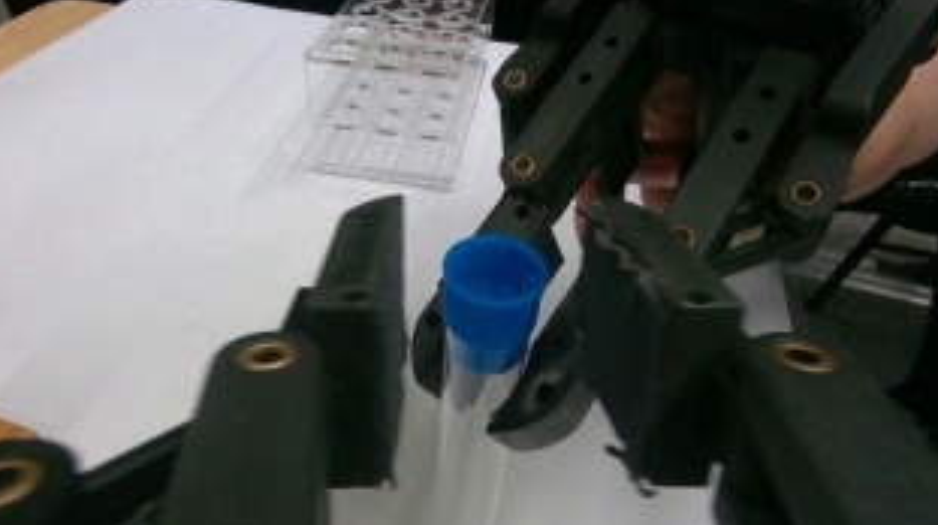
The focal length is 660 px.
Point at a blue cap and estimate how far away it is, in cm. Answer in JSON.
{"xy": [493, 267], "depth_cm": 10.7}
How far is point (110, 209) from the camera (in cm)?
34.0
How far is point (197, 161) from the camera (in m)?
0.376
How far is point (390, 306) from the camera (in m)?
0.081
